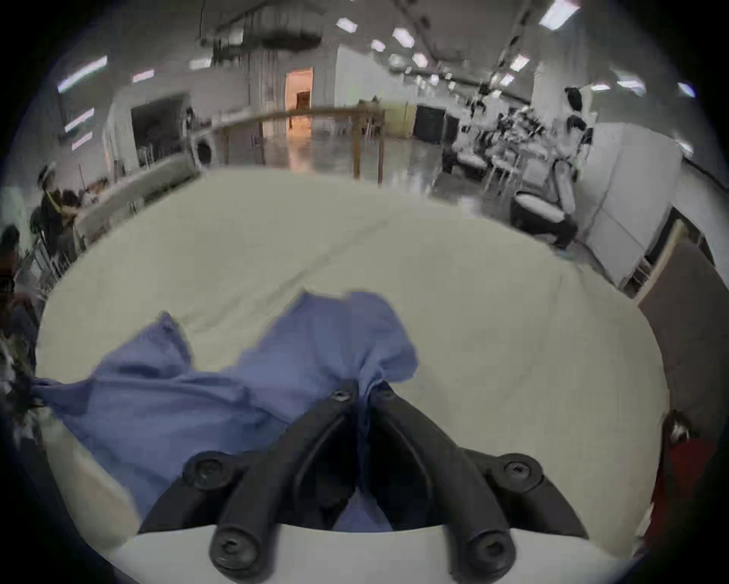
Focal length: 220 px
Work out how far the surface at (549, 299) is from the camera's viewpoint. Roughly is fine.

The surface at (549, 299) sits 12 inches from the camera.

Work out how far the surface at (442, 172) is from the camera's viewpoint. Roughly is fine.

The surface at (442, 172) sits 115 inches from the camera.

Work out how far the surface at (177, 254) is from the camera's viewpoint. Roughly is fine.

The surface at (177, 254) sits 13 inches from the camera.

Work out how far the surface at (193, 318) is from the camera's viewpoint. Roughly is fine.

The surface at (193, 318) sits 9 inches from the camera.

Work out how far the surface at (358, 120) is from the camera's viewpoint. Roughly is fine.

The surface at (358, 120) sits 45 inches from the camera.

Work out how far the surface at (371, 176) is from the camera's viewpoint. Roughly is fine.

The surface at (371, 176) sits 102 inches from the camera.

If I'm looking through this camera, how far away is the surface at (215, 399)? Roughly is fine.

The distance from the camera to the surface at (215, 399) is 5 inches.

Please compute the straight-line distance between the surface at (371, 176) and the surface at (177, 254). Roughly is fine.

The surface at (177, 254) lies at a distance from the surface at (371, 176) of about 107 inches.

